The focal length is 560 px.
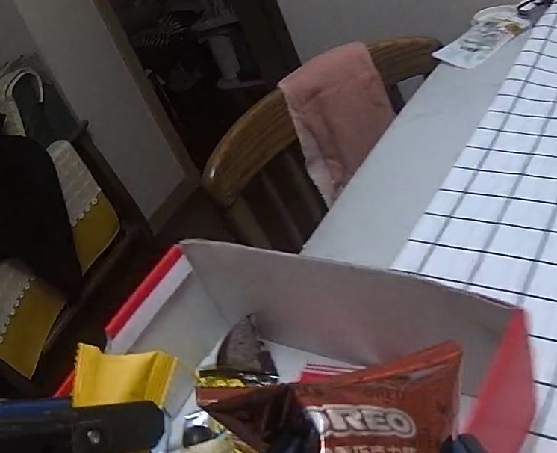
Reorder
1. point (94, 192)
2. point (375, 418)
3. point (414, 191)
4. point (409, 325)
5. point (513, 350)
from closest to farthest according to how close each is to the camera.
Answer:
point (375, 418), point (513, 350), point (409, 325), point (414, 191), point (94, 192)

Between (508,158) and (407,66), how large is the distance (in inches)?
13.93

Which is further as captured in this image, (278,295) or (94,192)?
(94,192)

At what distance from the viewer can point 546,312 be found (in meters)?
0.376

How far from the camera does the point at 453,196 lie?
1.711ft

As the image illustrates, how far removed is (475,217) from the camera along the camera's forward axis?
487mm

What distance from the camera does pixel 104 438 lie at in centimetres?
17.3

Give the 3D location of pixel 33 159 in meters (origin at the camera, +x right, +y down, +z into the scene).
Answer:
(-0.800, -0.237, 1.677)

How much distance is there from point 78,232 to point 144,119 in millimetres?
572

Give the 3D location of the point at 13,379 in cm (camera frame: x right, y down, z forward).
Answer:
(-88.2, 45.2, 162.2)

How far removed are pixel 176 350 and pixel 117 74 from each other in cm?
183.2

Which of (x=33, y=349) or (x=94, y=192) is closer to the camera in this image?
(x=33, y=349)

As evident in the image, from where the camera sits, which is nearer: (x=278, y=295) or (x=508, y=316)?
(x=508, y=316)

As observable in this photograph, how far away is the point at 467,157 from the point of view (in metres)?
0.564

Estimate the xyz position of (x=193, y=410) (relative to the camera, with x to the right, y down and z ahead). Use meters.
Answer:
(-0.073, 0.148, 0.440)

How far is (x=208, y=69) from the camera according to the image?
11.244 feet

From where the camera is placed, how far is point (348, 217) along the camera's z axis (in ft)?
1.833

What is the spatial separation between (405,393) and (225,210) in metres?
0.641

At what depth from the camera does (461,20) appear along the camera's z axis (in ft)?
3.313

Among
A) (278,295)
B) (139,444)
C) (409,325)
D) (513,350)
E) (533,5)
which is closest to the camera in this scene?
(139,444)

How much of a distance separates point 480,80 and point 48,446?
2.269ft

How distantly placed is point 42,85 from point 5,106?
0.503 feet

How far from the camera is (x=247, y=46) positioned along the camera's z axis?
10.043 feet
